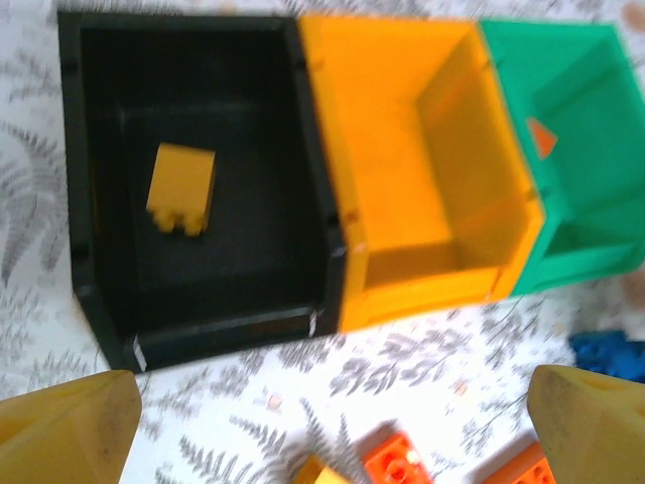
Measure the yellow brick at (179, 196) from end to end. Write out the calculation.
Physical size ~ 4.7 cm
Opposite edges: (174, 226), (188, 147)
Apparent size = sqrt((188 - 174)**2 + (226 - 147)**2) = 80 px
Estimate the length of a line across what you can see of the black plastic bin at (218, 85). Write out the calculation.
Physical size ~ 11.7 cm
Opposite edges: (68, 193), (327, 180)
Apparent size = sqrt((327 - 68)**2 + (193 - 180)**2) = 259 px
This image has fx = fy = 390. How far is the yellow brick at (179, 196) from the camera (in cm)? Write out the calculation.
Depth = focal length * physical size / apparent size = 390 * 4.7 / 80 = 22.9 cm
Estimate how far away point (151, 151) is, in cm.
25.7
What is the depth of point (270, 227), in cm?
26.3
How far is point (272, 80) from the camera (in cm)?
25.4
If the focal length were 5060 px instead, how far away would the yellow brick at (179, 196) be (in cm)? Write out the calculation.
Depth = focal length * physical size / apparent size = 5060 * 4.7 / 80 = 297.3 cm
